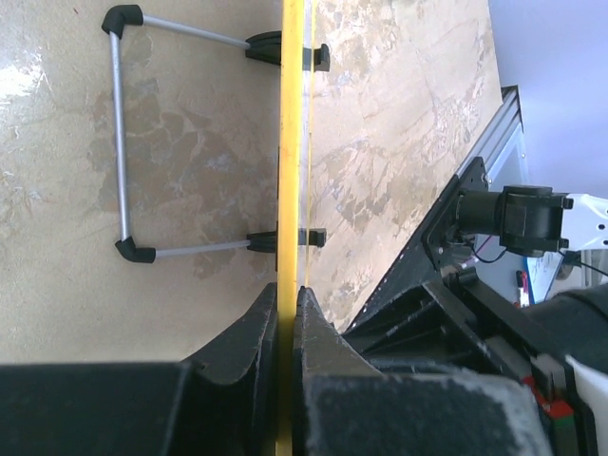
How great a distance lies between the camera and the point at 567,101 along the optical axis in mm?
636

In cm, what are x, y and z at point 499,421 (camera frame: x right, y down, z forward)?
(1.6, 1.7, 3.2)

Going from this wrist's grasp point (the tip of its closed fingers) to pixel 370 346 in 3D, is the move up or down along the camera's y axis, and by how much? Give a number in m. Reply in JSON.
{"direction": "down", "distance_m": 0.036}

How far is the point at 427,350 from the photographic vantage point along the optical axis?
17.4 centimetres

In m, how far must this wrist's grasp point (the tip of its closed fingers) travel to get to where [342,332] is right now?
0.28

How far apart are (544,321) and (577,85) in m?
0.63

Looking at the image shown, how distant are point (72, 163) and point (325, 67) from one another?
0.734 feet

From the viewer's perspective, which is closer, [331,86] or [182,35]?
[182,35]

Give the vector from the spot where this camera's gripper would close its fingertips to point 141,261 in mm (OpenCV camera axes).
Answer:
(-105, -4, 99)

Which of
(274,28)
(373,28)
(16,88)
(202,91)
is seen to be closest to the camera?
(16,88)

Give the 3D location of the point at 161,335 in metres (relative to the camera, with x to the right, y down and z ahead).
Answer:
(-0.107, 0.076, 0.267)

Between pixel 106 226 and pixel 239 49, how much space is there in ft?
0.53

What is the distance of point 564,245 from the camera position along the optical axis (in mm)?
433

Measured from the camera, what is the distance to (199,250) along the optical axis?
0.912 ft

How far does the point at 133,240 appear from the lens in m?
0.24

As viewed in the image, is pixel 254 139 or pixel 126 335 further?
pixel 254 139

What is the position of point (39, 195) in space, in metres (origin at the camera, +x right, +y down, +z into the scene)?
(-0.152, -0.020, 0.206)

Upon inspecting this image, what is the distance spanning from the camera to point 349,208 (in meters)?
0.40

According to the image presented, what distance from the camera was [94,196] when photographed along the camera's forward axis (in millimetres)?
225

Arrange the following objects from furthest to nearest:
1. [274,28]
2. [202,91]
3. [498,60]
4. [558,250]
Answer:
[498,60]
[558,250]
[274,28]
[202,91]

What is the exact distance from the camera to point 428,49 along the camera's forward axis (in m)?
0.46

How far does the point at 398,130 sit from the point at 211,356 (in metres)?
0.41

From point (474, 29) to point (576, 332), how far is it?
1.759 feet

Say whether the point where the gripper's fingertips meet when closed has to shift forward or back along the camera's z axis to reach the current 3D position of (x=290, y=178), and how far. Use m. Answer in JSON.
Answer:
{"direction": "back", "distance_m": 0.042}

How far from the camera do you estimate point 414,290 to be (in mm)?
212

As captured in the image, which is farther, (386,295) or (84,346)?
(386,295)

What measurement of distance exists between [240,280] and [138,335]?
0.09 meters
